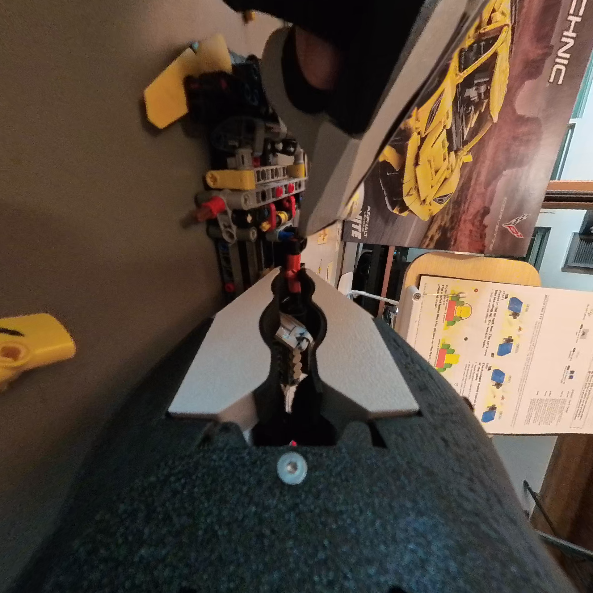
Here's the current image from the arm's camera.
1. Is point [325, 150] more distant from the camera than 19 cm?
No
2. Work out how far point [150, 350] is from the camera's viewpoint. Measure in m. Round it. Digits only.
0.11
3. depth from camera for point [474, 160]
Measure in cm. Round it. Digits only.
34
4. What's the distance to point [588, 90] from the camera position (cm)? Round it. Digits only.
275
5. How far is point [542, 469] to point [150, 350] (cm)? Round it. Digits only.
513
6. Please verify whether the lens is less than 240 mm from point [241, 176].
Yes
